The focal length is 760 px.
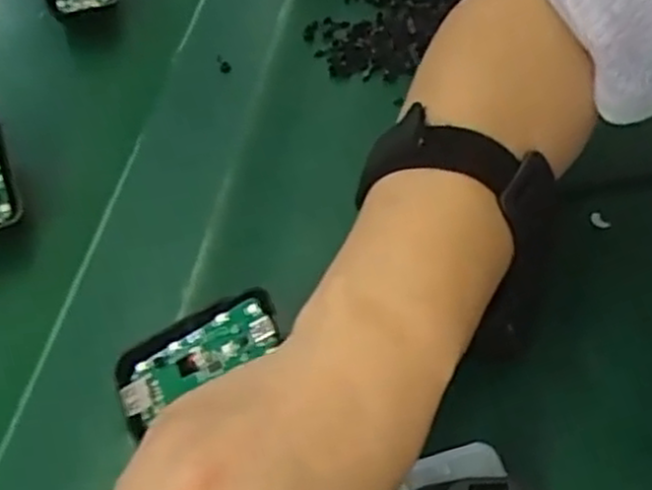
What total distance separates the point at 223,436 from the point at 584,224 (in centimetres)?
24.3

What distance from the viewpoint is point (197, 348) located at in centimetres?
29.9

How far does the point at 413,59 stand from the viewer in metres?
0.444

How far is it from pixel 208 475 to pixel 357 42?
0.307 m

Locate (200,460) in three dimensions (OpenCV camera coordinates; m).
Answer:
(-0.035, 0.060, 0.211)

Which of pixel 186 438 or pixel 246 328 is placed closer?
pixel 186 438

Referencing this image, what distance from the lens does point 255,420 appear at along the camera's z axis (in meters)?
0.223

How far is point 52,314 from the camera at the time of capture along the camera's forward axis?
0.372 m

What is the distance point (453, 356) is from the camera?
24.7 centimetres

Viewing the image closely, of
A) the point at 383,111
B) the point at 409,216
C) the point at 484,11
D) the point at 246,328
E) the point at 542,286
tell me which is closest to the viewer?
the point at 409,216

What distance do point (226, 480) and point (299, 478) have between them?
0.020m

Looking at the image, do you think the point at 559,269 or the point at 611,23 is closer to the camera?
the point at 611,23

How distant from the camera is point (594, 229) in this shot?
385 mm

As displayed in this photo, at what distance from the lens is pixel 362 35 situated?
455 mm

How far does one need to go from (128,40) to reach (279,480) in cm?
34.1

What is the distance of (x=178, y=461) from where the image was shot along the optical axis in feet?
0.700

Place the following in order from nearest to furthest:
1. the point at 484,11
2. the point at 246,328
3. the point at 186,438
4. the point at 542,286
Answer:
the point at 186,438
the point at 246,328
the point at 484,11
the point at 542,286

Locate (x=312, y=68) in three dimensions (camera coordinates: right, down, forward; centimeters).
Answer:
(-0.8, -10.2, 44.5)

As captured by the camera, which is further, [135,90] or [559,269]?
[135,90]

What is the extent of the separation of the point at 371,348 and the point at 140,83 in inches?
11.54

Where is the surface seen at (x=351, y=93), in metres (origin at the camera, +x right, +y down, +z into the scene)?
(0.014, -0.086, 0.436)

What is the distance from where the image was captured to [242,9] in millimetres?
496

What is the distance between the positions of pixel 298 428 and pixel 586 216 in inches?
9.16
